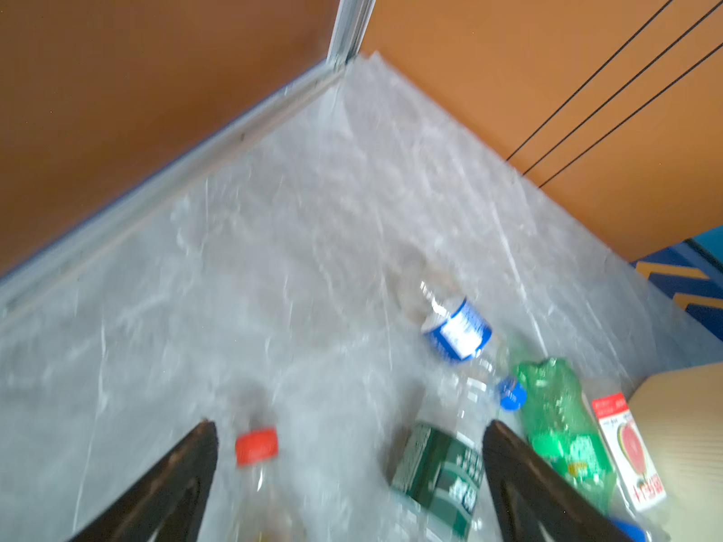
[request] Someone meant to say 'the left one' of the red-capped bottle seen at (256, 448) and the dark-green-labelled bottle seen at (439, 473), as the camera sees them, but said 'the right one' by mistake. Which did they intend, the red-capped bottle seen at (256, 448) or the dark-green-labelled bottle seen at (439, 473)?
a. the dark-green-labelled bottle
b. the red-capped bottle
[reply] b
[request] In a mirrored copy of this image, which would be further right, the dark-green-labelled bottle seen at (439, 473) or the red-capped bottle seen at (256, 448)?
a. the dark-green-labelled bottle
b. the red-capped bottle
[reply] b
